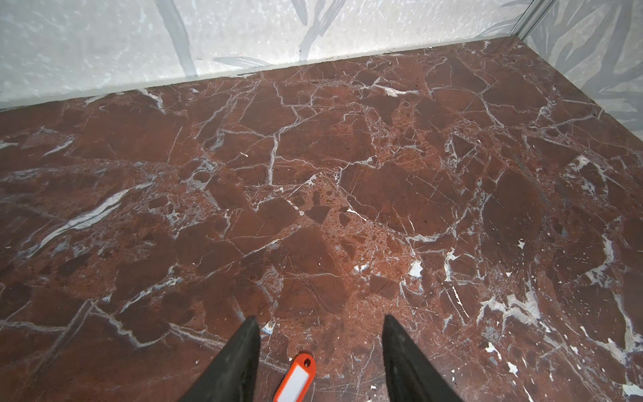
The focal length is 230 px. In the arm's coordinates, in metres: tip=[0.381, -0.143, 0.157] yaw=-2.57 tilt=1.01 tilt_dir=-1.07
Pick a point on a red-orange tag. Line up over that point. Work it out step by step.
Red-orange tag: at (293, 388)
Where the gripper would land: (300, 338)
Offset right in the picture ~ -0.005 m
Offset up in the picture ~ -0.036 m
Picture right, in the arm's axes = (cos(yaw), sin(yaw)) = (cos(-2.57), sin(-2.57)) = (-0.841, -0.541)
Picture up, in the arm's axes = (-sin(yaw), cos(yaw)) = (0.541, -0.841)
Move = offset right * picture right + offset up * picture up = -0.005 * (-0.841, -0.541) + (-0.036) * (0.541, -0.841) = (-0.015, 0.033) m
Target = tip + move = (0.381, -0.143) + (-0.015, 0.033) = (0.366, -0.110) m
Distance to move = sqrt((-0.015)**2 + 0.033**2) = 0.036 m
Lined up before the move (within 0.02 m)? 0.036 >= 0.02, so no
